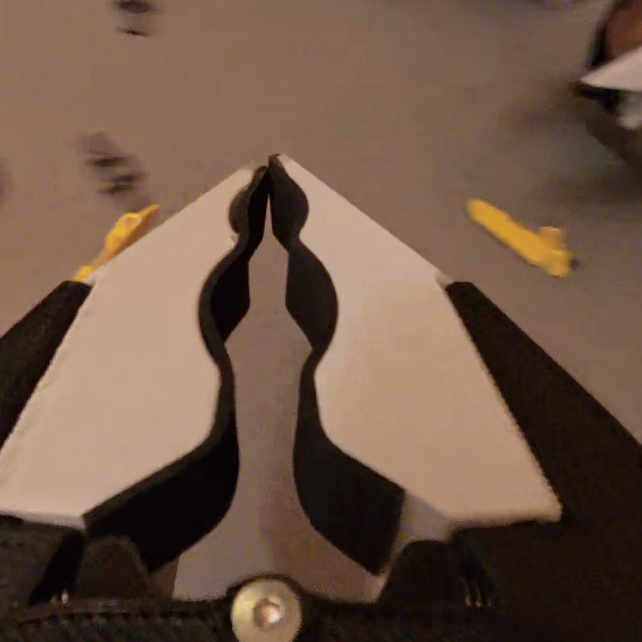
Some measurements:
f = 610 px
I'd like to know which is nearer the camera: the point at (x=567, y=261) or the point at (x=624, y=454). the point at (x=624, y=454)
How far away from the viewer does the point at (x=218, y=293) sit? roughly 4 in
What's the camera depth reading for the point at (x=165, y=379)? roughly 3 in
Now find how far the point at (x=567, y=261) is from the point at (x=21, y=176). roughly 10 in
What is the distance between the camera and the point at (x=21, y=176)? roughly 8 in
